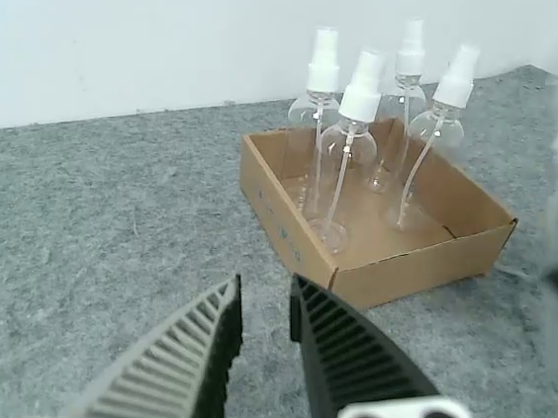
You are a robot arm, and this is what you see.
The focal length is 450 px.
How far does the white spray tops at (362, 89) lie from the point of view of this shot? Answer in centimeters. Maybe 26.6 centimeters.
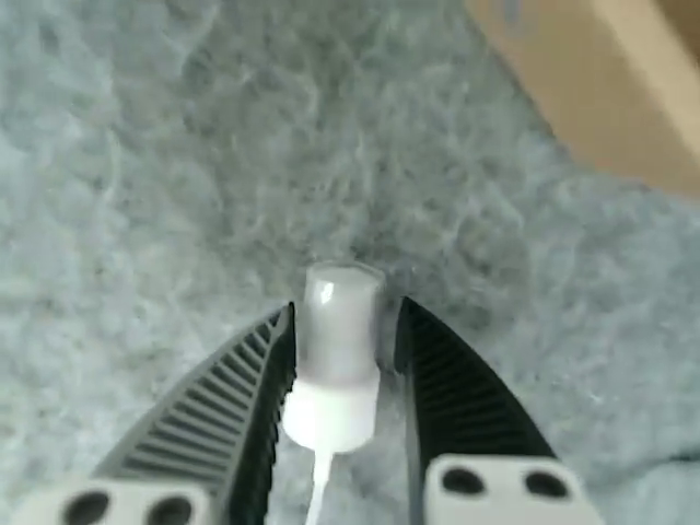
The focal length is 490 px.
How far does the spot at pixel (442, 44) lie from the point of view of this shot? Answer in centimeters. Maybe 11.4 centimeters.
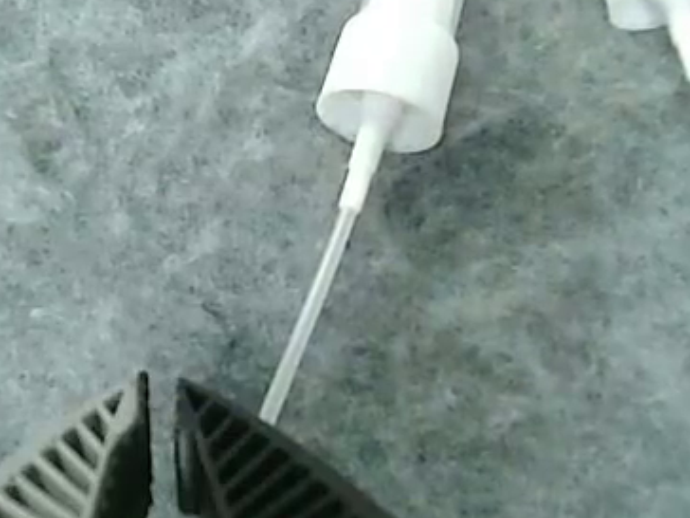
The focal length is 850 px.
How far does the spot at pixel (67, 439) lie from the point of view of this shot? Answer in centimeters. Maybe 11.3 centimeters.
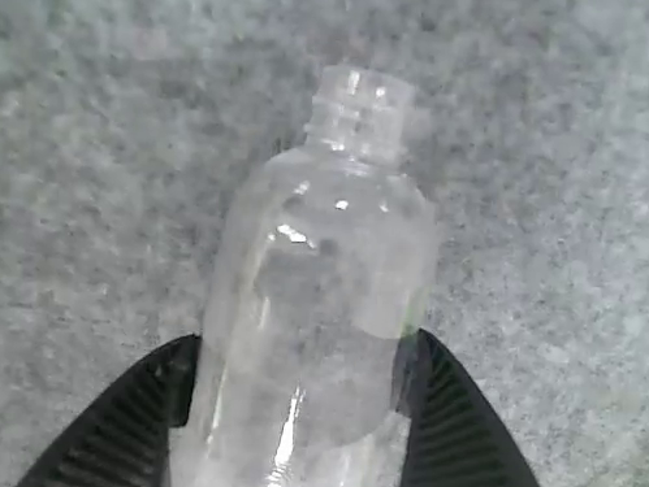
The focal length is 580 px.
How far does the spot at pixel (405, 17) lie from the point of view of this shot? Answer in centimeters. Maybe 12.5 centimeters.
